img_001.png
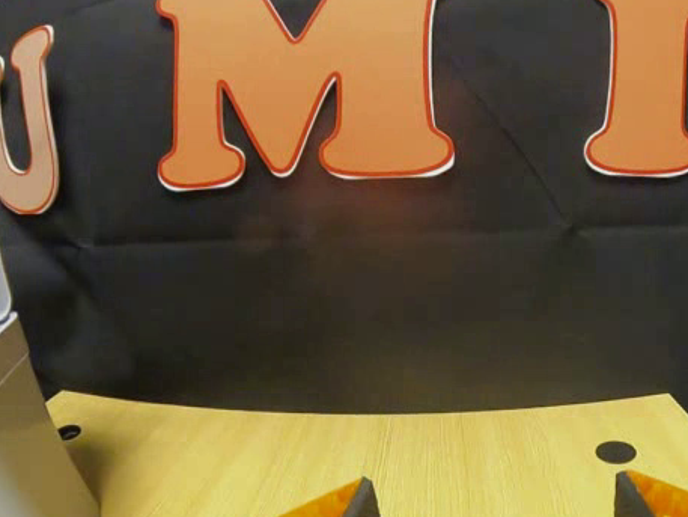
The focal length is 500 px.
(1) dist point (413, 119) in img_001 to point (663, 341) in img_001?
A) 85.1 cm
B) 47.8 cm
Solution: B) 47.8 cm
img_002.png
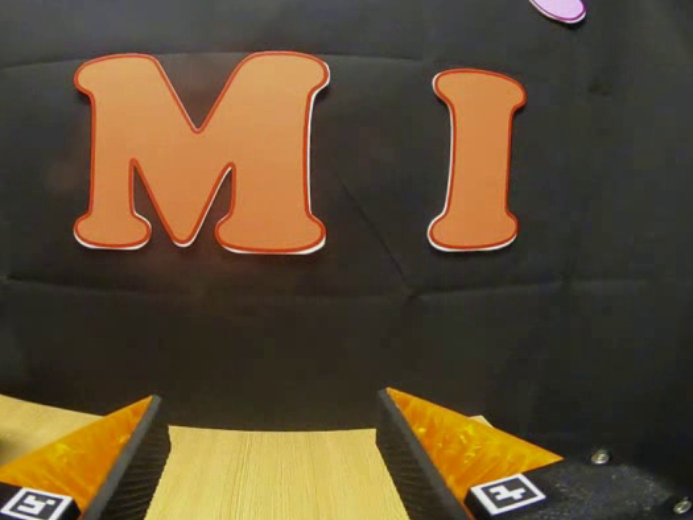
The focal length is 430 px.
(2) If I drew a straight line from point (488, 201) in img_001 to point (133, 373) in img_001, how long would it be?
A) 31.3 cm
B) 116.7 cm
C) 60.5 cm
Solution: C) 60.5 cm
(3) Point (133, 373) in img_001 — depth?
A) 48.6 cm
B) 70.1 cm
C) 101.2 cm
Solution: B) 70.1 cm
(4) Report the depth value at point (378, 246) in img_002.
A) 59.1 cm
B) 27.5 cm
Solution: A) 59.1 cm
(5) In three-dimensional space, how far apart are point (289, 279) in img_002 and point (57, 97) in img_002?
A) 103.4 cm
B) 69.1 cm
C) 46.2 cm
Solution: C) 46.2 cm
